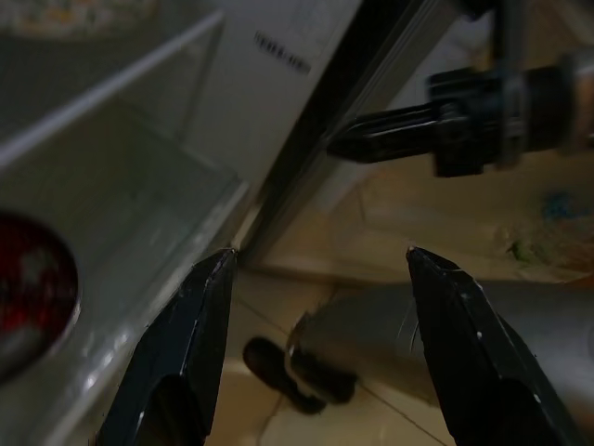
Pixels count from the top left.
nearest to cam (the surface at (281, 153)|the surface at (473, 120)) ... the surface at (473, 120)
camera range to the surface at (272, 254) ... 0.726 metres
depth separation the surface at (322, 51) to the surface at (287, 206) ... 0.243 metres
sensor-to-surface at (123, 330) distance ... 0.449 metres
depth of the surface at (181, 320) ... 0.077 metres
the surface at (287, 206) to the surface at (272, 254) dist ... 0.174 metres
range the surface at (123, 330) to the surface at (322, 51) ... 0.379 metres
